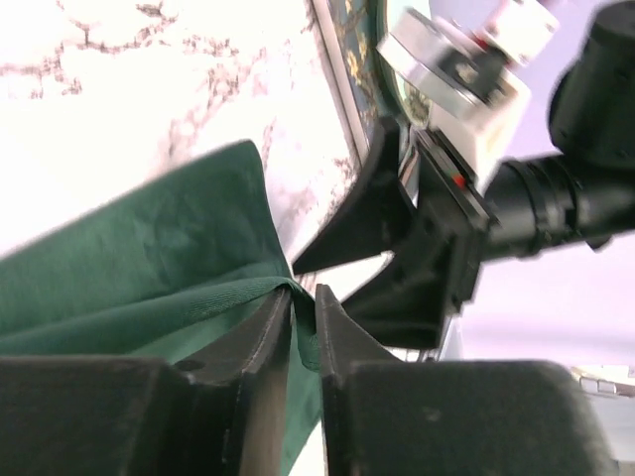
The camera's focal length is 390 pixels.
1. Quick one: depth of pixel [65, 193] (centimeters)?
approx. 16 centimeters
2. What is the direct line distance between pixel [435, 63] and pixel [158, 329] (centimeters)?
approx. 17 centimeters
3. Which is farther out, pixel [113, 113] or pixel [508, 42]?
pixel [113, 113]
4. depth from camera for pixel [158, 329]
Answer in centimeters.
approx. 18 centimeters
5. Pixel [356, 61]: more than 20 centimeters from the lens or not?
yes
